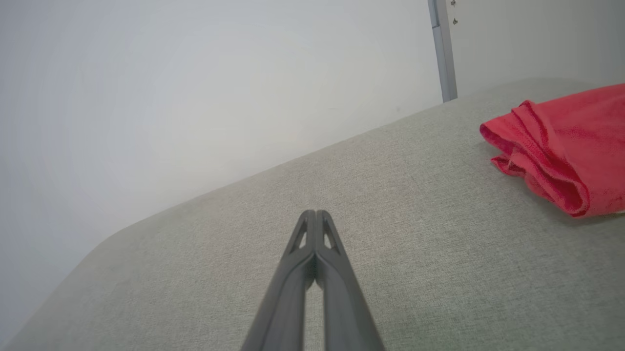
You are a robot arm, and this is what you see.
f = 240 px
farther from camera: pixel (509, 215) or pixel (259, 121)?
Pixel (259, 121).

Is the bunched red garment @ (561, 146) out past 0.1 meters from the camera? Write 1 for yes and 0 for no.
1

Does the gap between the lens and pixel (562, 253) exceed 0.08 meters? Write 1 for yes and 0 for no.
1

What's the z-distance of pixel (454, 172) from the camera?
0.250 meters.

